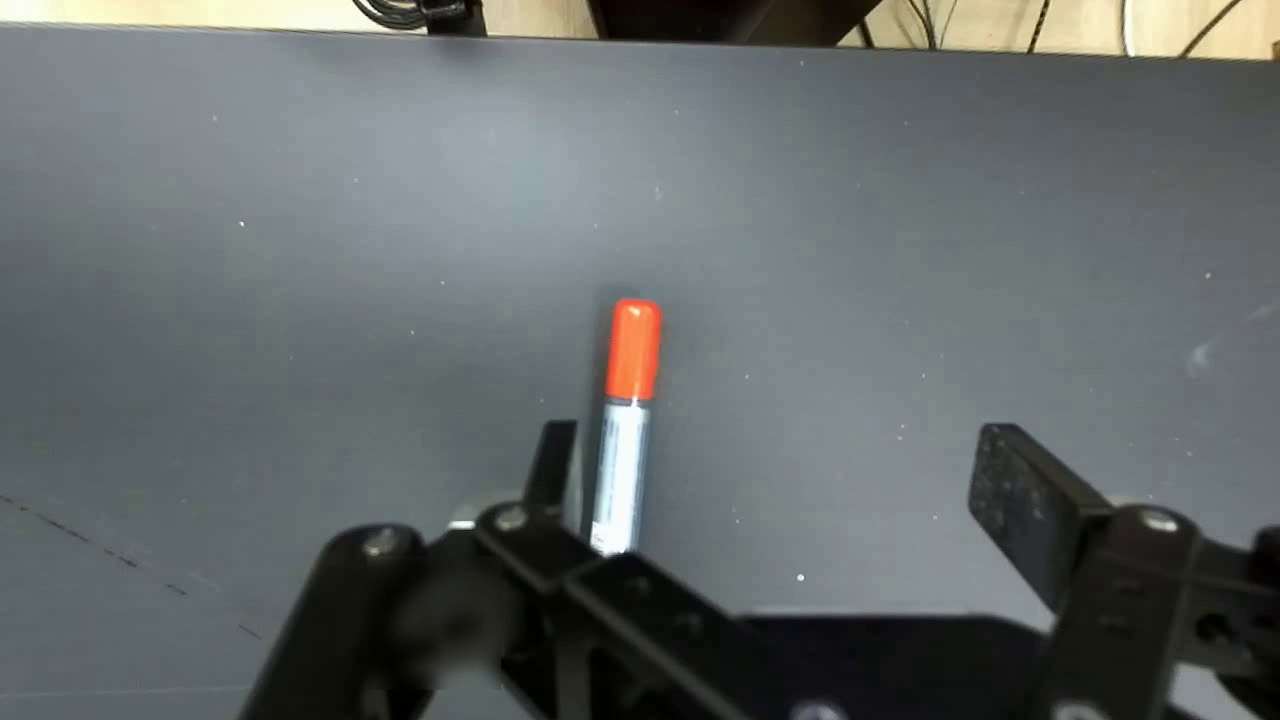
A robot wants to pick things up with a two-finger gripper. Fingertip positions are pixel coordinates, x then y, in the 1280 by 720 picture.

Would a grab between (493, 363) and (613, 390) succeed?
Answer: No

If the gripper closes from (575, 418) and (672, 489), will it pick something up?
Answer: Yes

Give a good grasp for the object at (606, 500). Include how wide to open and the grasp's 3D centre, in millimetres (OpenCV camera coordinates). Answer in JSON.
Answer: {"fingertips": [[574, 411], [677, 419]], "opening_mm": 40, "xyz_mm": [-7, 20, 288]}

